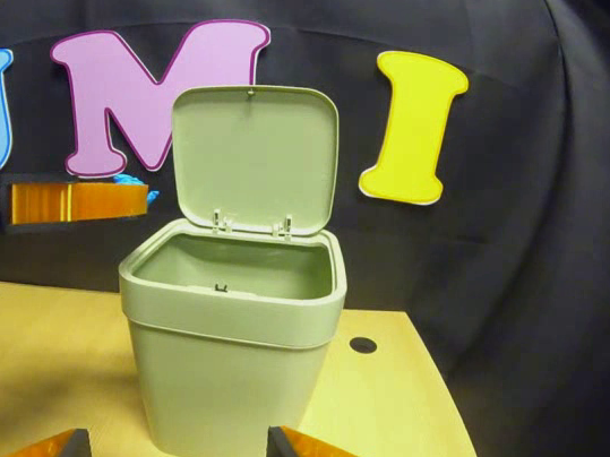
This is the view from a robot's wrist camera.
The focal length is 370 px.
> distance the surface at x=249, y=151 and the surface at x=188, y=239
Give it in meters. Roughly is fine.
0.15
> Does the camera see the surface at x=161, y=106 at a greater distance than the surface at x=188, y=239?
yes
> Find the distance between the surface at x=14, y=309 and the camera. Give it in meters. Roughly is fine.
0.57
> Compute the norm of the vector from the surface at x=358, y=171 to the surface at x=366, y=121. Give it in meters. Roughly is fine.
0.09
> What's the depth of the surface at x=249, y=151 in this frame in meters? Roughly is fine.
0.41
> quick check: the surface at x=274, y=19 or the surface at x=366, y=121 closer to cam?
surface at x=274, y=19
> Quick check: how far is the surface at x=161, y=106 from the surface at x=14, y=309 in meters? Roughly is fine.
0.58
